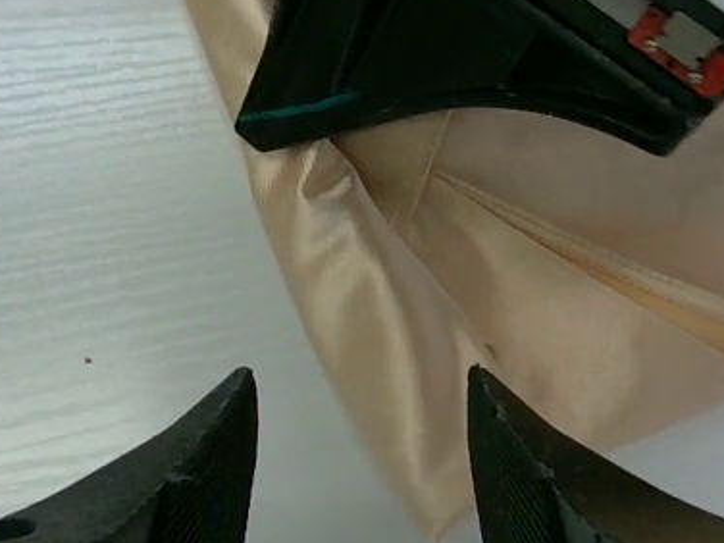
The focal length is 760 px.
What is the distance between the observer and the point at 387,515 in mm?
242

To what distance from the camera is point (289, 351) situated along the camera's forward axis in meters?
0.24

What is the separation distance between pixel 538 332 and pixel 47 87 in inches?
6.85

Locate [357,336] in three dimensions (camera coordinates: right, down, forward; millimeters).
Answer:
(-1, 21, 240)

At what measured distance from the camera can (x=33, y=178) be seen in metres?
0.23

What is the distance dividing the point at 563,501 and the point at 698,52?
0.09m

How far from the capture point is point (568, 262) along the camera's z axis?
256 mm

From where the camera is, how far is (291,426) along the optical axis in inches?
9.35

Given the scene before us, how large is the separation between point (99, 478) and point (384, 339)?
0.15m

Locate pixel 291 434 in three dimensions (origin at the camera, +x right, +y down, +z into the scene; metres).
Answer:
(-0.022, 0.051, 0.238)

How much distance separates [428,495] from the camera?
9.52 inches

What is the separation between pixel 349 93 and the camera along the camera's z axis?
0.637ft

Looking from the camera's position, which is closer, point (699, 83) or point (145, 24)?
point (699, 83)

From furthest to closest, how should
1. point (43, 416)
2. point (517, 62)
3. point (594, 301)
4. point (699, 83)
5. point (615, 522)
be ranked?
point (594, 301) > point (43, 416) > point (517, 62) > point (699, 83) > point (615, 522)

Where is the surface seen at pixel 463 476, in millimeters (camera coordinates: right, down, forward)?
(33, 67, 243)

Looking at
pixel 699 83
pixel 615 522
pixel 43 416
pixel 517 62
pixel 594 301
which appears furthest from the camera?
pixel 594 301

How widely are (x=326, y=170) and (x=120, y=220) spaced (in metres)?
0.07

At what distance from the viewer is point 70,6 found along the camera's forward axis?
22.9 centimetres

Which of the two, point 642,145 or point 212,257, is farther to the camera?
point 212,257

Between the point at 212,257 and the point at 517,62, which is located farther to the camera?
the point at 212,257

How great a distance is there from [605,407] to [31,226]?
19.5 cm

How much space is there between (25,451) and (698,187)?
23.9 cm

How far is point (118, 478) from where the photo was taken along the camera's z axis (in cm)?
9.4
